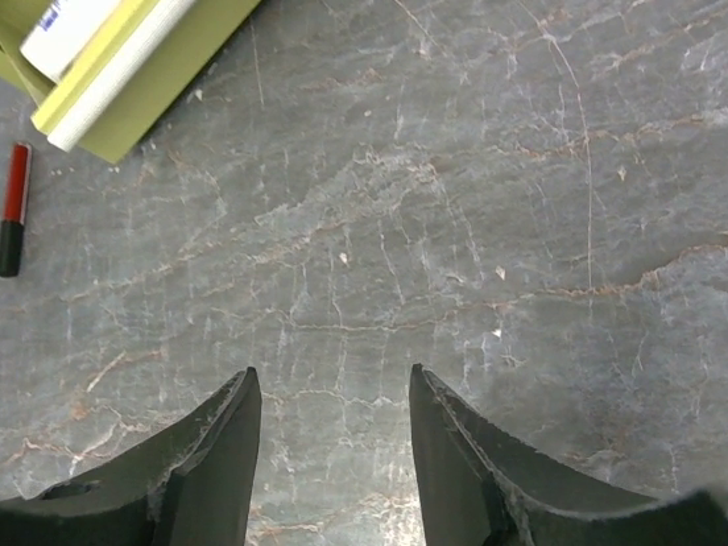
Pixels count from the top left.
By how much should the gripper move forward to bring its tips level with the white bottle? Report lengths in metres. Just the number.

0.250

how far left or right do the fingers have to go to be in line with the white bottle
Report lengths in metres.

left: 0.160

